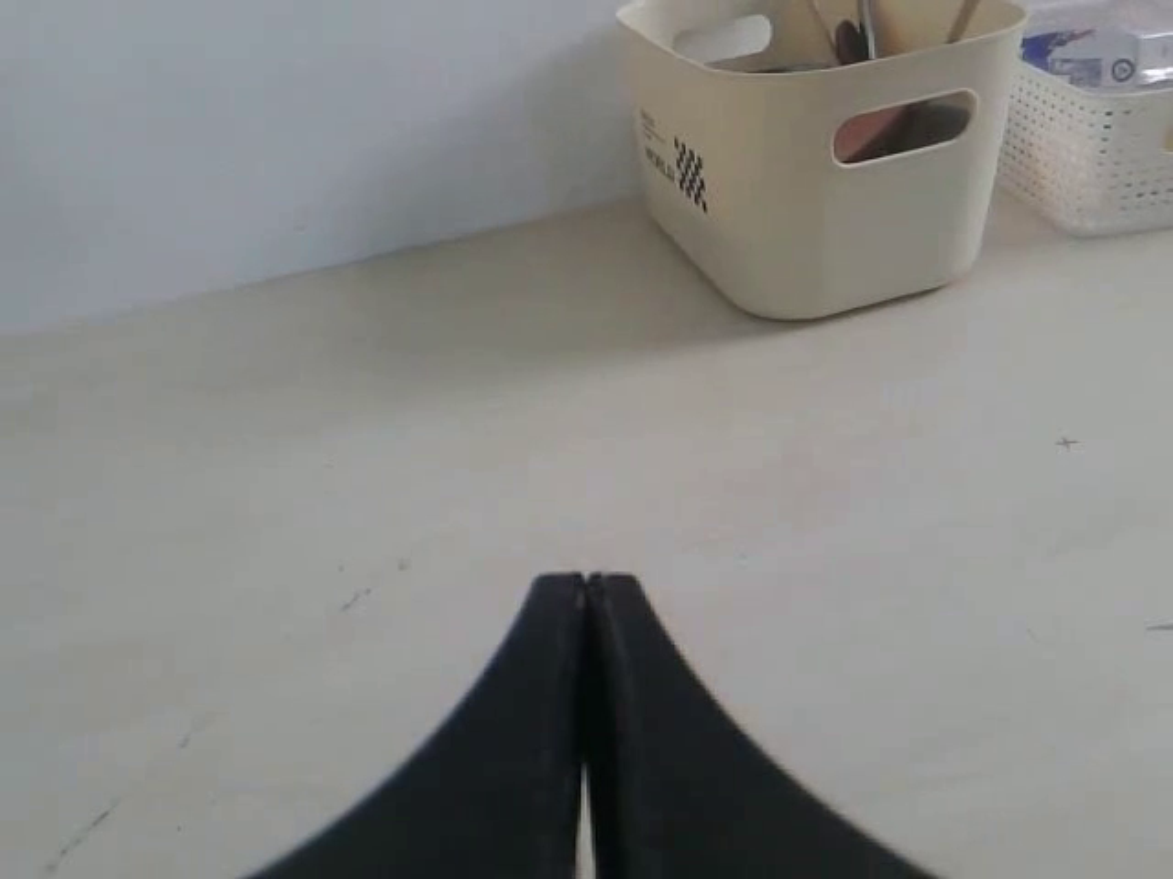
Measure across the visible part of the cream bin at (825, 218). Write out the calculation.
Actual size: about 22.2 cm
Edges: (640, 160), (996, 160)
Apparent size = 996 - 640 = 356 px
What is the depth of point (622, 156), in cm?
68.6
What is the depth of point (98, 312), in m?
0.647
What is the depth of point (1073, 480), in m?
0.384
